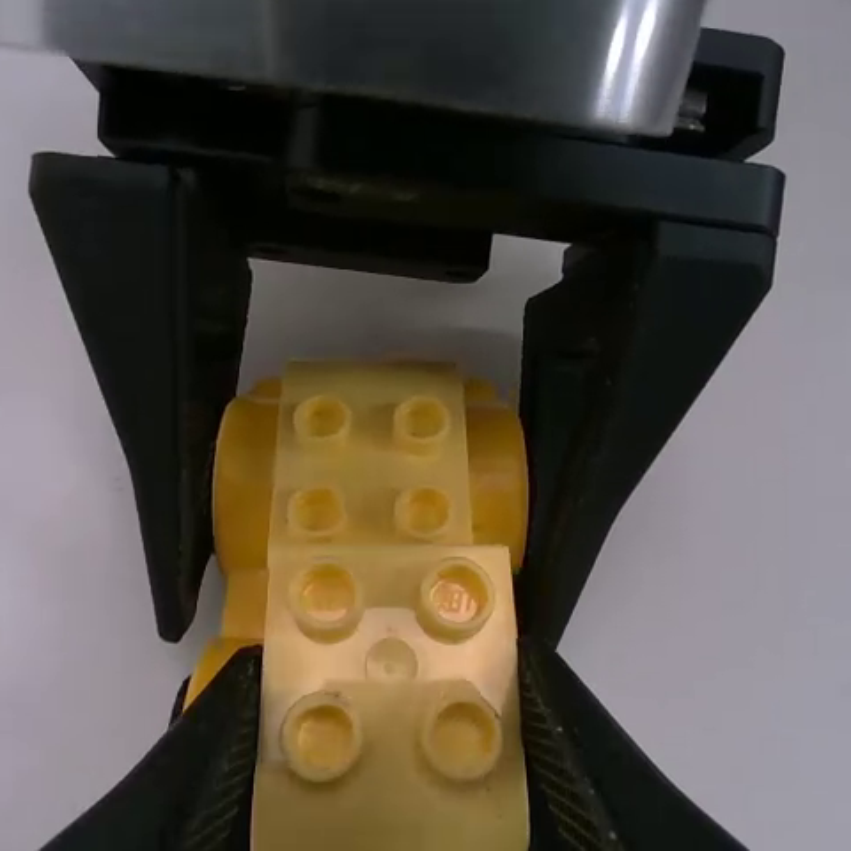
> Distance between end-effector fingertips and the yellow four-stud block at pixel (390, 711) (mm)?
11 mm
